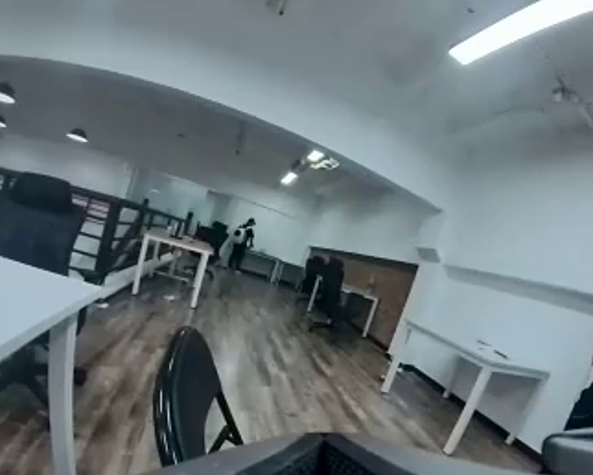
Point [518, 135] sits 2.88 metres from the camera.
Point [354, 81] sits 3.19 metres from the camera.
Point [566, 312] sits 1.84 metres from the camera.
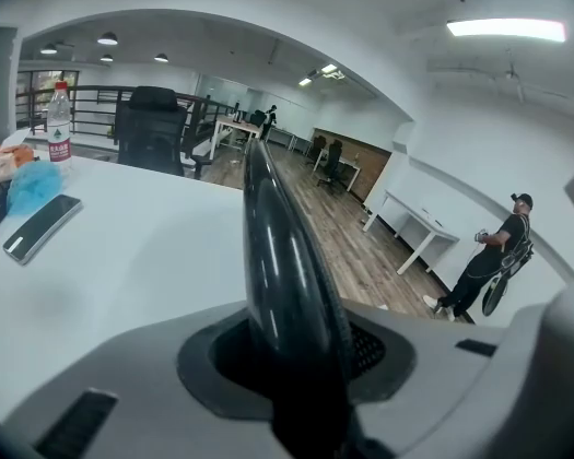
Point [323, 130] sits 5.70 metres from the camera.
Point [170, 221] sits 0.31 metres from the camera.
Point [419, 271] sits 2.21 metres from the camera.
